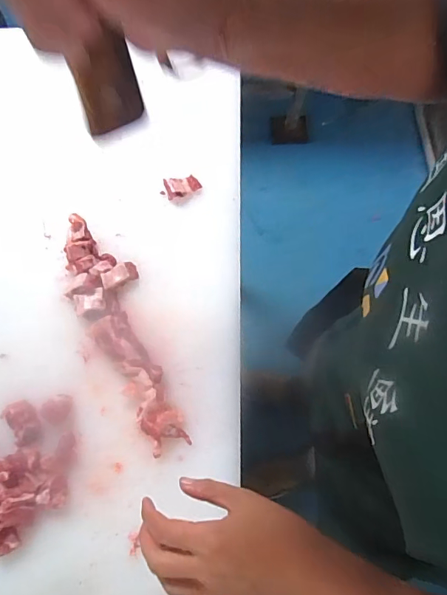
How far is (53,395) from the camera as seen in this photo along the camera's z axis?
493 mm

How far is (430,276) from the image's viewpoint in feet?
0.797

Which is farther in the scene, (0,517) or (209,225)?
(209,225)

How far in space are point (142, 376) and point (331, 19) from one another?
1.239 feet

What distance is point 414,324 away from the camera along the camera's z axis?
245mm

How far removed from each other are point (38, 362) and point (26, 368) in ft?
0.051

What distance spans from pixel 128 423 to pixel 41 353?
14.5 cm

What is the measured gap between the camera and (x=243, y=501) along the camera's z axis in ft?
1.201

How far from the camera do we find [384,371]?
0.255 metres

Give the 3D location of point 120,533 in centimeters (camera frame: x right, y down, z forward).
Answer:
(-11.8, 26.8, 44.6)

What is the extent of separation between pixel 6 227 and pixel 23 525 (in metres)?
0.403

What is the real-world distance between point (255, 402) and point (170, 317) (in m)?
0.760

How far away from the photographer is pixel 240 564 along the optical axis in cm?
32.6

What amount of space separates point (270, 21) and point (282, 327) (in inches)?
49.58

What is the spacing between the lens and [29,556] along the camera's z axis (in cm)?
42.1

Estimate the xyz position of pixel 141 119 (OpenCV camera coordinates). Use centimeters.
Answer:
(-5.8, -11.6, 28.6)

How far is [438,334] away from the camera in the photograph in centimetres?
22.6

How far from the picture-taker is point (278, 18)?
9.67 inches

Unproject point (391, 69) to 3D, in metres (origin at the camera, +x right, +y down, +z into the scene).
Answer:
(0.111, -0.155, 0.332)
